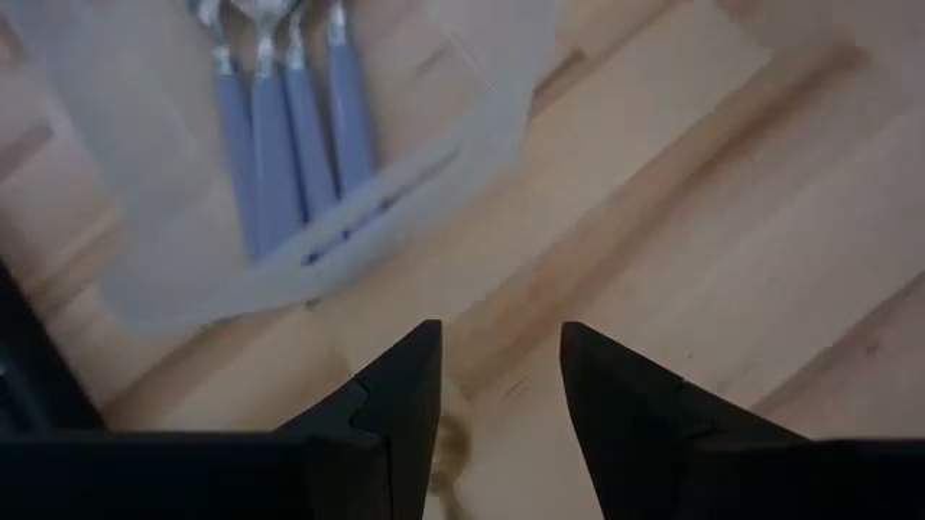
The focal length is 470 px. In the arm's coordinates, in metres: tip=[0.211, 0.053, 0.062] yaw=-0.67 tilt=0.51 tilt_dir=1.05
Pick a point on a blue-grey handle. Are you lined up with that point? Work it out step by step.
Blue-grey handle: at (281, 211)
Spot straight below the gripper: (508, 344)
Error right in the image ≈ -0.087 m
Error up in the image ≈ 0.051 m
Image right, in the arm's axes = (cos(yaw), sin(yaw)) = (cos(-0.67), sin(-0.67)) = (0.784, -0.621)
Image up, in the arm's axes = (-sin(yaw), cos(yaw)) = (0.621, 0.784)
Move = error right · image right + error up · image up = -0.087 · (0.784, -0.621) + 0.051 · (0.621, 0.784) = (-0.037, 0.094) m
Goal = tip + move = (0.211, 0.053) + (-0.037, 0.094) = (0.174, 0.147) m
Length of the move = √((-0.037)² + 0.094²) = 0.101 m
Lined up (within 0.02 m)? 0.101 ≥ 0.02, so no
